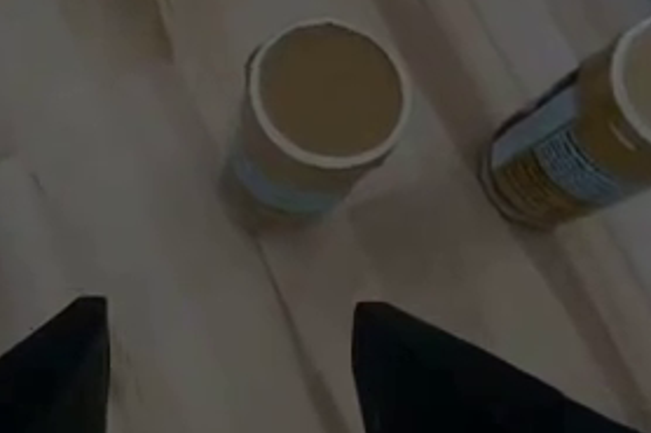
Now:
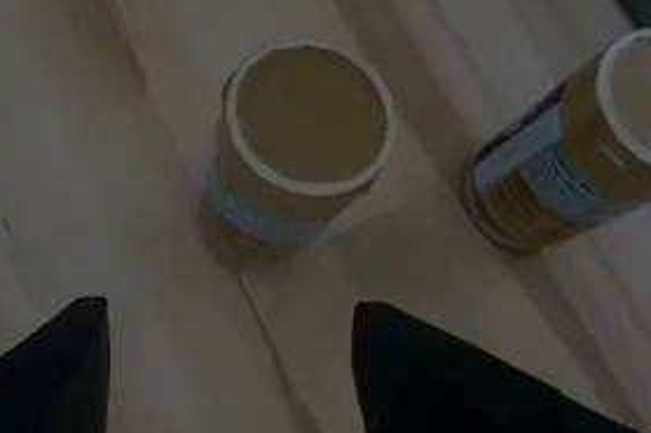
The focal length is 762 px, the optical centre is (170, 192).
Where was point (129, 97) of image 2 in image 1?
[158, 67]
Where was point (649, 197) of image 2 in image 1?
out of view
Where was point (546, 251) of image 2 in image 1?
[559, 228]
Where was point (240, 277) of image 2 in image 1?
[258, 243]
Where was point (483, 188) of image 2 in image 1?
[498, 164]
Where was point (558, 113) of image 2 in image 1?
[573, 94]
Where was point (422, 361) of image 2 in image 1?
on the gripper
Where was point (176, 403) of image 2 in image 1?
[194, 360]
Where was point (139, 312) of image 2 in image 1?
[161, 273]
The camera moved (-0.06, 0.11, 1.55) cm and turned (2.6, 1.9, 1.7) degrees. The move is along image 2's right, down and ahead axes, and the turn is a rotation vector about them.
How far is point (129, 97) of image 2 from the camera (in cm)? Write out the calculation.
Match in image 1: (158, 67)
Lens distortion: small
Without the rotation = (158, 67) rotated by (-2.6, -1.9, -1.7) degrees = (130, 103)
Shift in y = 103 - 97 = 6 px, too small to triangulate
Depth by eye ≈ 37.2 cm
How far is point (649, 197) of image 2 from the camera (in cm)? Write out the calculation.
Match in image 1: out of view, so can't triangulate
Depth by eye ≈ 27.8 cm
